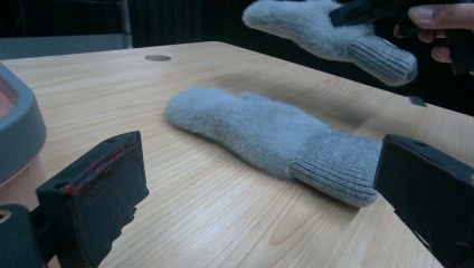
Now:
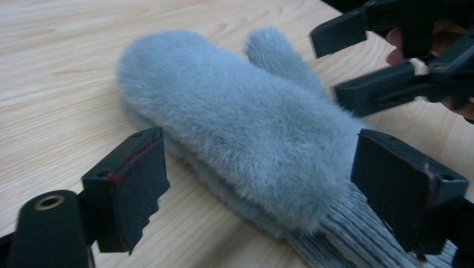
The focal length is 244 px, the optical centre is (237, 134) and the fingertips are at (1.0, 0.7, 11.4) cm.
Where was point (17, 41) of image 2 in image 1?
[90, 95]
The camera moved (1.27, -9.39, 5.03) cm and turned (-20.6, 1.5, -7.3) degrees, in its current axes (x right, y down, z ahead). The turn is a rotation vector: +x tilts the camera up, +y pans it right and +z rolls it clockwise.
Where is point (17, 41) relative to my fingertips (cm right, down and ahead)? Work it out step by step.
Match in image 1: (90, 95)
Lens distortion: small
With the camera's turn undone = (90, 95) rotated by (20.6, -1.5, 7.3) degrees = (71, -30)
Parallax in y = -30 - 41 = -71 px
Pixels from centre = -30 - 134 = -164 px
Depth = (focal length * move down - pixels from centre * move ahead) / parallax = (244 * (-9.39) - (-164) * 5.03) / (-71) = (-2291.16 - (-824.92)) / (-71) = -1466.24 / (-71) = 20.7 cm
Right of the camera ≈ -18.9 cm
Down from the camera ≈ -7.9 cm
Offset = (right, down, depth) - fingertips = (-18.9, -7.9, 20.7) - (1.0, 0.7, 11.4) = (-19.9, -8.6, 9.3) cm
Would the fingertips close on that exact spot? no
